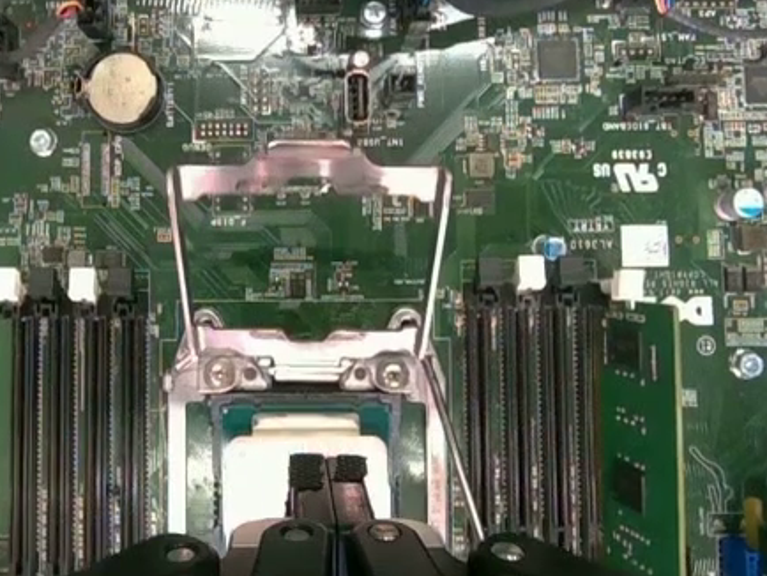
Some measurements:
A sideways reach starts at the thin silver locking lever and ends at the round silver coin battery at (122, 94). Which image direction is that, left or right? left
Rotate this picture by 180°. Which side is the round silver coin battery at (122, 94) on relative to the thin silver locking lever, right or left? right
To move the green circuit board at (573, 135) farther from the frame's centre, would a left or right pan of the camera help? left
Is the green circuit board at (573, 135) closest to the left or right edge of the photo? right
